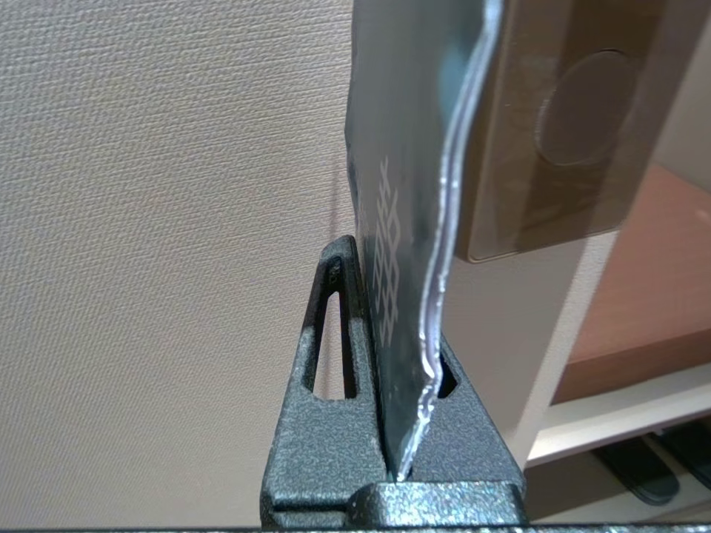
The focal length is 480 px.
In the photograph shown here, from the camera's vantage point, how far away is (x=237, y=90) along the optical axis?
130 millimetres

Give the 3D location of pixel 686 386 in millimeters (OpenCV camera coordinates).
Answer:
(421, 155, 650)

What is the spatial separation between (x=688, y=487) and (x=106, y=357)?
3.522 feet

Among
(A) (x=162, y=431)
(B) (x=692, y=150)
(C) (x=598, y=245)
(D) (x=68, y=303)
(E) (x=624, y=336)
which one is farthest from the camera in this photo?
(B) (x=692, y=150)

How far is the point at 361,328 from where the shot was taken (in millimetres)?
99

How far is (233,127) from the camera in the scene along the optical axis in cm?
13.5

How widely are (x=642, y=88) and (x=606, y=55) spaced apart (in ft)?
0.071

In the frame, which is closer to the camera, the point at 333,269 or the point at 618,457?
the point at 333,269

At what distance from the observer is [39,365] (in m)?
0.157

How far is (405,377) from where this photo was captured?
75 mm

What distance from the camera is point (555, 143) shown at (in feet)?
0.517

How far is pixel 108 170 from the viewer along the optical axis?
129 mm

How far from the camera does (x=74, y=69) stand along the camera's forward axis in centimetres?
11.2

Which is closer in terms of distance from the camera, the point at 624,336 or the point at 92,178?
the point at 92,178

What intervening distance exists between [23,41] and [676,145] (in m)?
1.048

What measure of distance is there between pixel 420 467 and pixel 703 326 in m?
0.679

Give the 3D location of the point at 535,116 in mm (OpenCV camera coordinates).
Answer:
(53, -45, 149)
